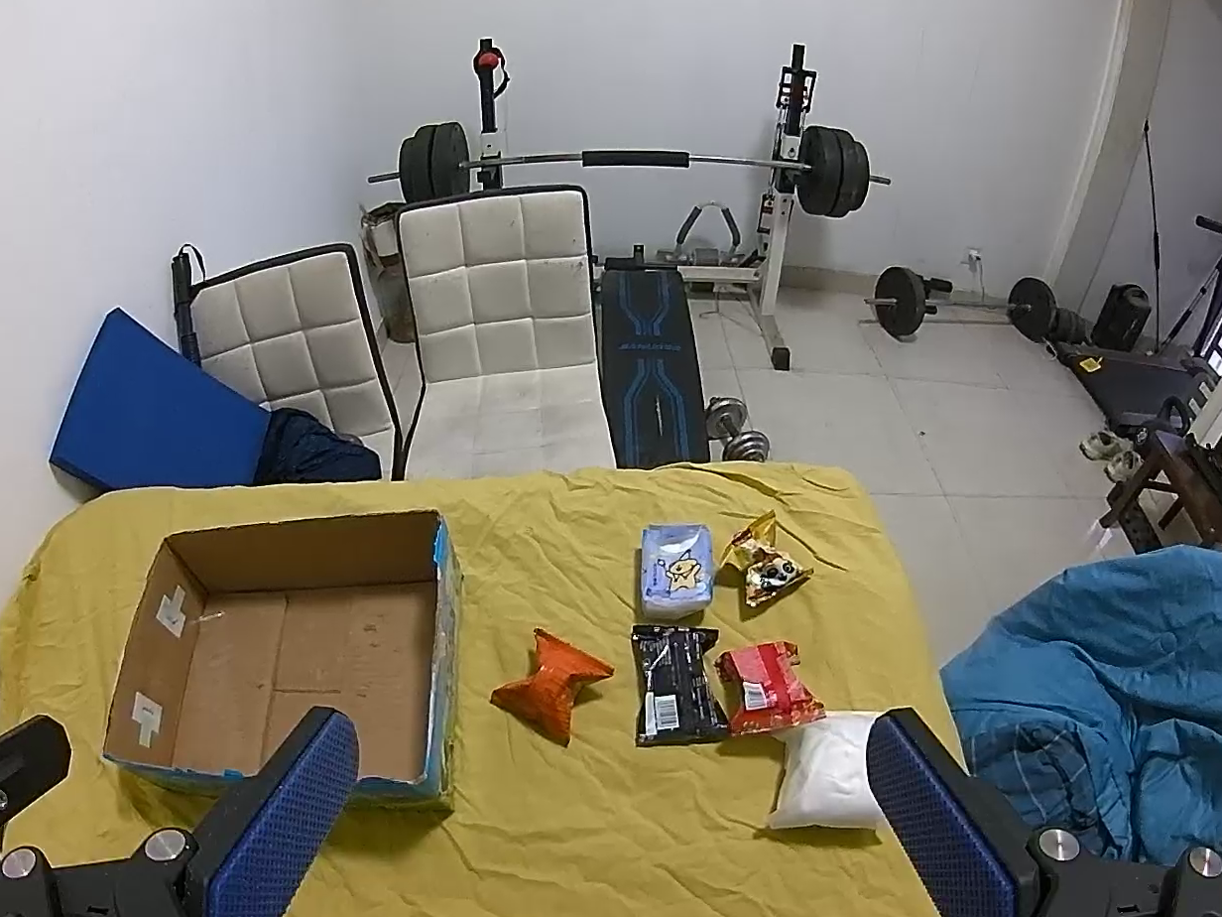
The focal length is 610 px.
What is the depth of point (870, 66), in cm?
153.5
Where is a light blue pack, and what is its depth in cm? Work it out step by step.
Location: (676, 572)
Endpoints: (640, 572), (714, 572)
Apparent size = 714 − 640 = 74 px
Real size ≈ 7.4 cm
Distance = focal length × real size ÷ apparent size = 610 × 7.4 ÷ 74 = 61.0 cm
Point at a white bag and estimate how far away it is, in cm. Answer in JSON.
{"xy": [825, 773], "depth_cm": 45.2}
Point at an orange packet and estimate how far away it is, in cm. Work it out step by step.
Location: (552, 684)
Endpoints: (526, 724), (575, 647)
Apparent size = √((575 − 526)² + (724 − 647)²) = 91 px
Real size ≈ 8.5 cm
Distance = focal length × real size ÷ apparent size = 610 × 8.5 ÷ 91 = 57.0 cm
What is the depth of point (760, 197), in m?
1.987
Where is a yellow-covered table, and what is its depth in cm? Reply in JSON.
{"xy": [617, 907], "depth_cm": 43.7}
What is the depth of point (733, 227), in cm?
205.9
